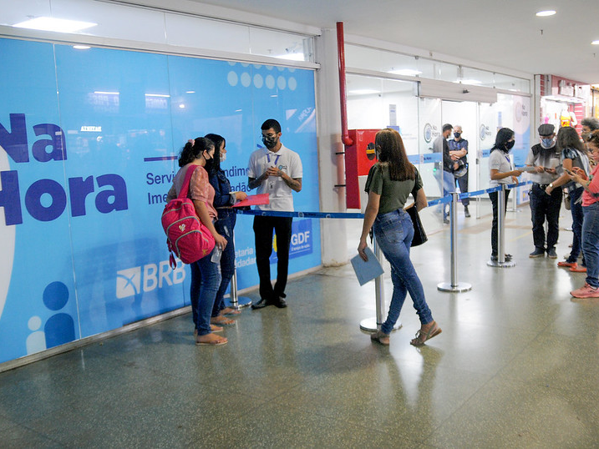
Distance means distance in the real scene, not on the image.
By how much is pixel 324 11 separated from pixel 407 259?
3.21m

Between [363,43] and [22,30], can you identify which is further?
[363,43]

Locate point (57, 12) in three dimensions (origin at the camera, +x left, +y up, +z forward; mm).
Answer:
(1792, 1566, 4133)

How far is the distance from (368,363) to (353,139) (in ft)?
11.4

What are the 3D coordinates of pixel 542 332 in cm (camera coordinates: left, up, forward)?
(-177, -79, 409)

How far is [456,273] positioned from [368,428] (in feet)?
9.50

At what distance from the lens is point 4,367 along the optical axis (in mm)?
3896

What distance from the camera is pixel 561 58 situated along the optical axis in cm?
1077

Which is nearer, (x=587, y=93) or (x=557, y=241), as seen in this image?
(x=557, y=241)

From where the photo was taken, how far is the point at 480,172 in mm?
11345

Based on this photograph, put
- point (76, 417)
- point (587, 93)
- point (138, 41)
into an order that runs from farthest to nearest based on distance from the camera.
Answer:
point (587, 93) > point (138, 41) > point (76, 417)

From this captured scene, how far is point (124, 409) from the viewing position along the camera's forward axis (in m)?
3.19

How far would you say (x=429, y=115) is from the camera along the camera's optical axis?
29.1ft

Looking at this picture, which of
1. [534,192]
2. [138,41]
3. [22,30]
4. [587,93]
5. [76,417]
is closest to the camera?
[76,417]

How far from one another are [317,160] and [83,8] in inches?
124

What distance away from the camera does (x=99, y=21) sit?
173 inches

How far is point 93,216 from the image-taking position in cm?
436

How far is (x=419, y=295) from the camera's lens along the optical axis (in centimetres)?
380

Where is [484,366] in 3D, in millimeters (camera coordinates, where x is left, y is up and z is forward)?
(-1155, -891, 3516)

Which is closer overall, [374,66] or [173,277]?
[173,277]

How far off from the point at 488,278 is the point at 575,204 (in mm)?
1213

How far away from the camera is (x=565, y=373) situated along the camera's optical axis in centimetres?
336

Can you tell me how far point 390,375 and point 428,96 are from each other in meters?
6.03
